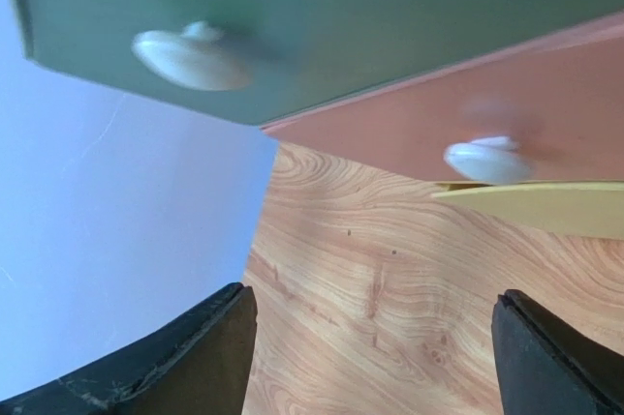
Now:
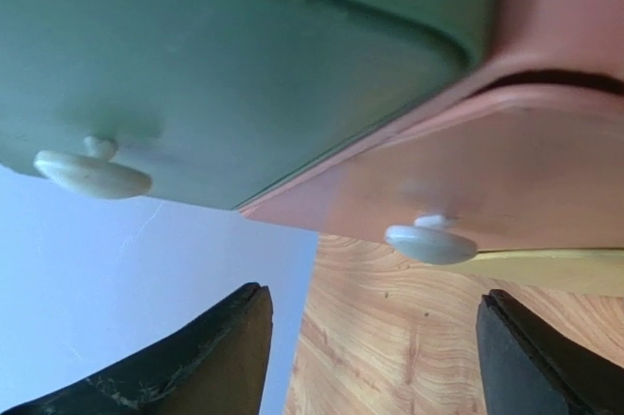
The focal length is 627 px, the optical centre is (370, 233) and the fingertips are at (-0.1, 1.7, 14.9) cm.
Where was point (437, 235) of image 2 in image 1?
[504, 155]
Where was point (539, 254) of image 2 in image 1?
[564, 187]
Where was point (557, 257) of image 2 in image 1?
[583, 190]
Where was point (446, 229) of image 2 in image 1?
[510, 150]
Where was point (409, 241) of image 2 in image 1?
[477, 159]
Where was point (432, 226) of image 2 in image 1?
[499, 146]
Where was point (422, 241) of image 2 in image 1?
[492, 159]
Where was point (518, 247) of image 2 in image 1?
[546, 179]
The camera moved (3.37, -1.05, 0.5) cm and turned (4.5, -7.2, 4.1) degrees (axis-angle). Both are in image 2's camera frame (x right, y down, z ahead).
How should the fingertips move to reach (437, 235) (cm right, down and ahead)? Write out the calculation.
In image 1: (504, 155)
Lens distortion: small
Without the rotation = (504, 155) rotated by (-4.5, 7.2, -4.1) degrees = (583, 190)
Disparity in x = 583 - 437 = 146 px
Pixels from centre = 583 - 370 = 213 px
Depth = (focal length × move right - pixels from centre × move ahead) / disparity = (627 × 3.37 - 213 × 0.5) / 146 = (2112.99 - 106.5) / 146 = 2006.49 / 146 = 13.7 cm
Right of the camera = (x - centre x) × depth / focal length = (437 - 370) × 13.7 / 627 = 1.5 cm
Down from the camera = (y - centre y) × depth / focal length = (235 - 233) × 13.7 / 627 = 0.0 cm
From the fingertips = (right, down, depth) - fingertips = (1.5, 0.0, 13.7) - (-0.1, 1.7, 14.9) = (1.6, -1.7, -1.2) cm
Is that point where the fingertips would close? no
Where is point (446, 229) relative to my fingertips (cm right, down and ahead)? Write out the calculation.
In image 1: (510, 150)
Lens distortion: small
Without the rotation = (510, 150) rotated by (-4.5, 7.2, -4.1) degrees = (589, 185)
Disparity in x = 589 - 446 = 143 px
Pixels from centre = 589 - 370 = 219 px
Depth = (focal length × move right - pixels from centre × move ahead) / disparity = (627 × 3.37 - 219 × 0.5) / 143 = (2112.99 - 109.5) / 143 = 2003.49 / 143 = 14.0 cm
Right of the camera = (x - centre x) × depth / focal length = (446 - 370) × 14.0 / 627 = 1.7 cm
Down from the camera = (y - centre y) × depth / focal length = (229 - 233) × 14.0 / 627 = -0.1 cm
From the fingertips = (right, down, depth) - fingertips = (1.7, -0.1, 14.0) - (-0.1, 1.7, 14.9) = (1.8, -1.8, -0.9) cm
Is that point where the fingertips would close? no
